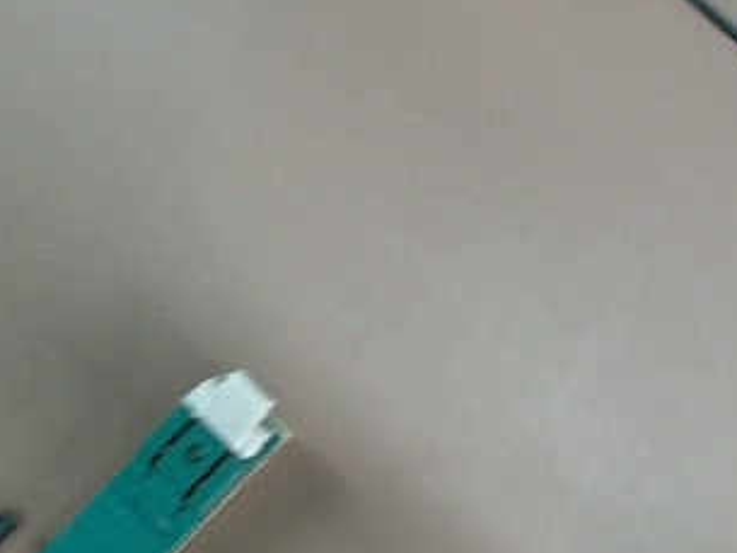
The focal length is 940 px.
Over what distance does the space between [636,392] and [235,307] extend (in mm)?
207

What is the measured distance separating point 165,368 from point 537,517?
7.87 inches

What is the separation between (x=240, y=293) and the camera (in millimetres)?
481

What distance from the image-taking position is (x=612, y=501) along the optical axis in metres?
0.457

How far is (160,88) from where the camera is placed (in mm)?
497

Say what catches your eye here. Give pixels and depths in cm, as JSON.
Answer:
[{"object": "switch", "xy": [165, 491], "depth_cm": 43.5}]

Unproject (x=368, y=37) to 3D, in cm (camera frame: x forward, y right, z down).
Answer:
(49.3, 0.1, -12.4)

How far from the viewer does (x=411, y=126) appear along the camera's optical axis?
1.593ft

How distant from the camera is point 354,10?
49.5cm

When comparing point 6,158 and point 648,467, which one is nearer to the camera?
point 648,467

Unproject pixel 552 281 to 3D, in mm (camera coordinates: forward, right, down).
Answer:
(471, 94, 3)

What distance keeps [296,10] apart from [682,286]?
9.68 inches

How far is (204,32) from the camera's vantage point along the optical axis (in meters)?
0.499

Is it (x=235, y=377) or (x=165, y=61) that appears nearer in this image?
(x=235, y=377)

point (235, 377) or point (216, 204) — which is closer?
point (235, 377)

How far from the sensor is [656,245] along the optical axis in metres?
0.470

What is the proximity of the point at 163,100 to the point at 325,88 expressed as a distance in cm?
8.2

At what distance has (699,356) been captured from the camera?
462mm
